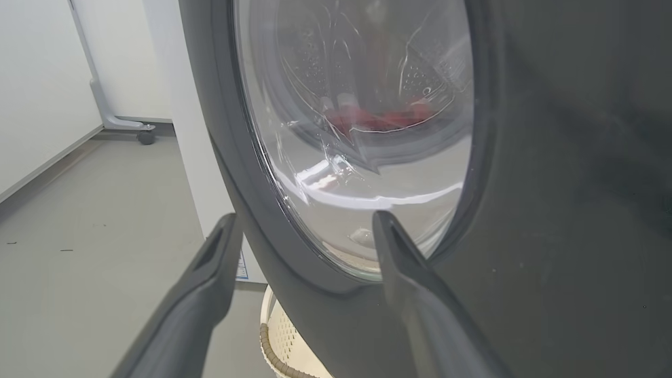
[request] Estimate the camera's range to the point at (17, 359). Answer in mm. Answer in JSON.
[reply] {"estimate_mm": 393}
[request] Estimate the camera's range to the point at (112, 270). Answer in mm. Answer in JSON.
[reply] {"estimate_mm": 536}
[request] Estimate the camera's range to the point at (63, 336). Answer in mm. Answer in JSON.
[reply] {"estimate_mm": 435}
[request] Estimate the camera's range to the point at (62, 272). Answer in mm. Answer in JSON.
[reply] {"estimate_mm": 504}
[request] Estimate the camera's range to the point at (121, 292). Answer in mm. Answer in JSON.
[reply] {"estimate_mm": 511}
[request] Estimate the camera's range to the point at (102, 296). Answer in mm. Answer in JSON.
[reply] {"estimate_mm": 497}
